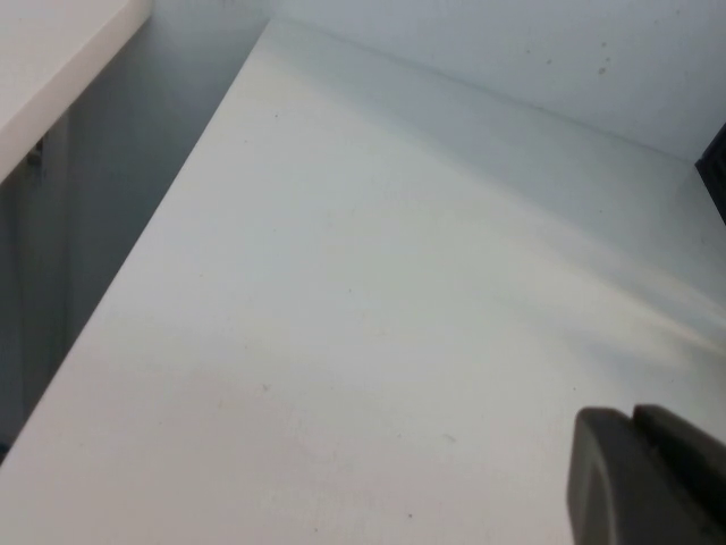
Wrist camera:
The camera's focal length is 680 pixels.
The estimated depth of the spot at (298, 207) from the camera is 0.39 meters.
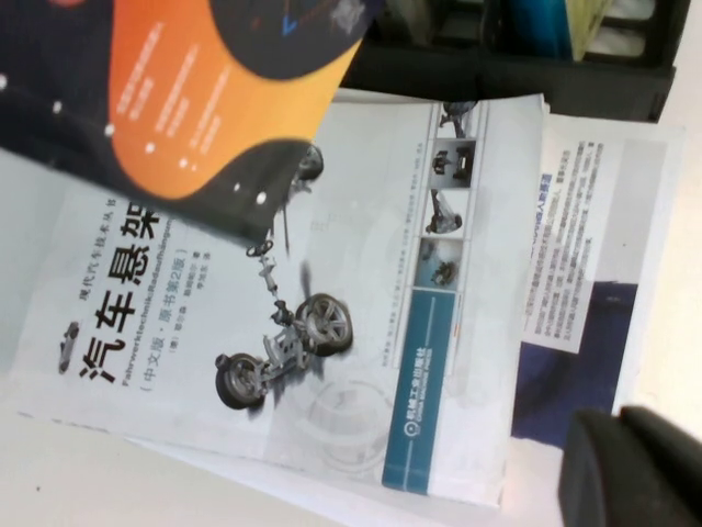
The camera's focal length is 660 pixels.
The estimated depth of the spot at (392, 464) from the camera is 0.30 meters.
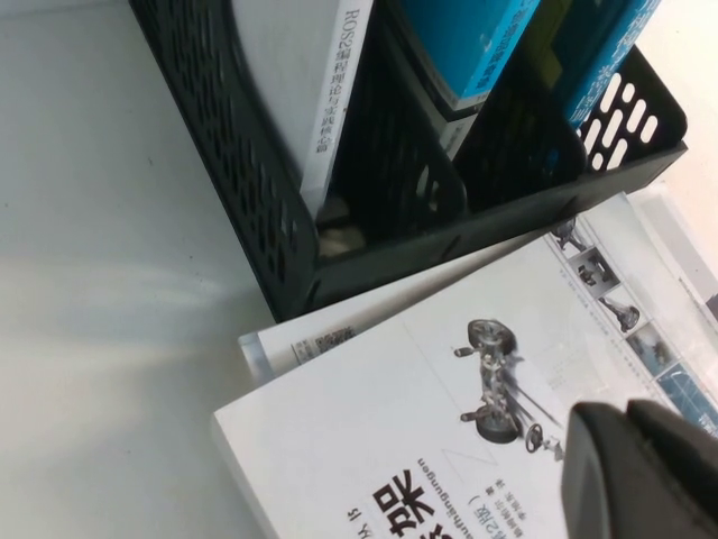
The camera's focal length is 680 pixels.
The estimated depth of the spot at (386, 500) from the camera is 0.30 meters.
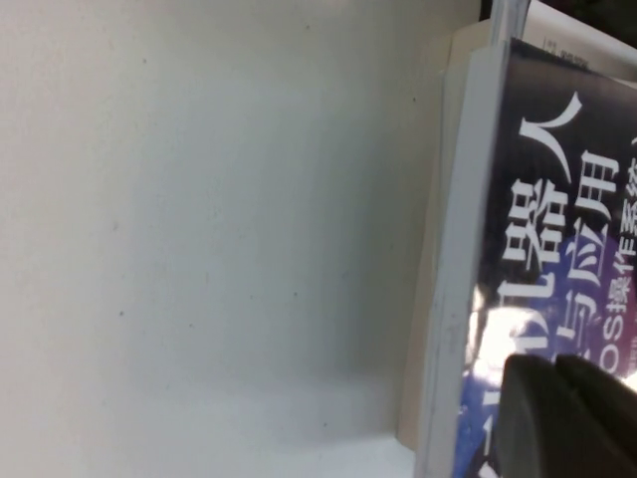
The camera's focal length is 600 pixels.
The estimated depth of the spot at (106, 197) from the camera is 0.20 meters.
